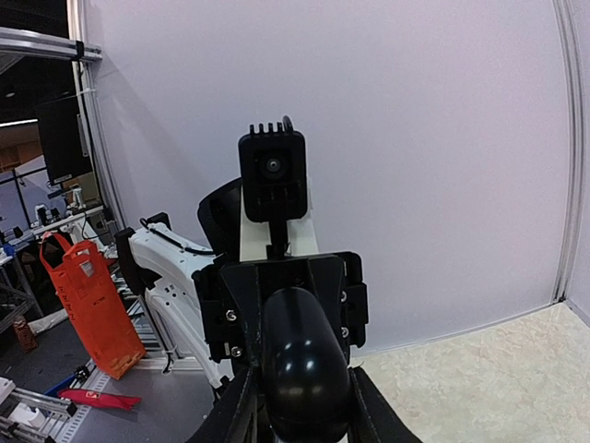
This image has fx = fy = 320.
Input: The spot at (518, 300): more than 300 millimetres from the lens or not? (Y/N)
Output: Y.
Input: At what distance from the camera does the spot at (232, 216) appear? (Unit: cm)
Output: 25.4 centimetres.
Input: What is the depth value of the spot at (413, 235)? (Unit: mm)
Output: 594 millimetres.
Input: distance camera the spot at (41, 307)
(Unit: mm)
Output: 2540 millimetres.
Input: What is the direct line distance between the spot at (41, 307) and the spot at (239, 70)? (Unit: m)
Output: 3.563 metres.
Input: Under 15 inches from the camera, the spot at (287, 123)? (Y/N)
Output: Y.
